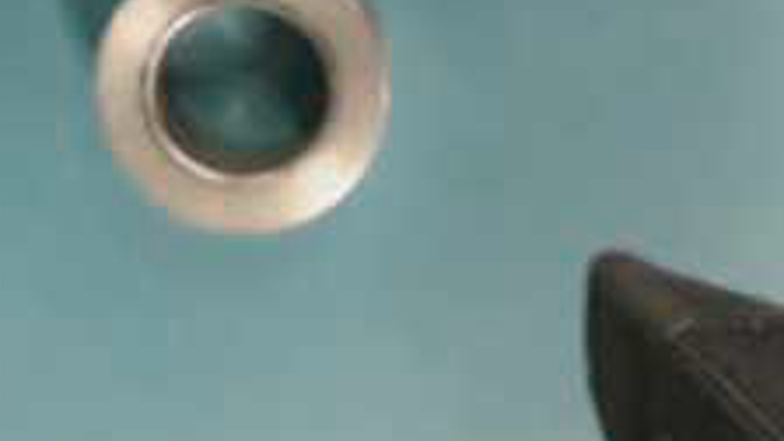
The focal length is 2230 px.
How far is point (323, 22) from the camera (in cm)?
18.0
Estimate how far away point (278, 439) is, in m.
0.201
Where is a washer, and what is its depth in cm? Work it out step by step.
Pixel: (243, 82)
Edges: (96, 82), (386, 82)
Size in pixels = 386 − 96 = 290 px
True size ≈ 2.4 cm
Depth = focal length × true size ÷ size in pixels = 2230 × 2.4 ÷ 290 = 18.5 cm
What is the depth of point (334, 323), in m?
0.197
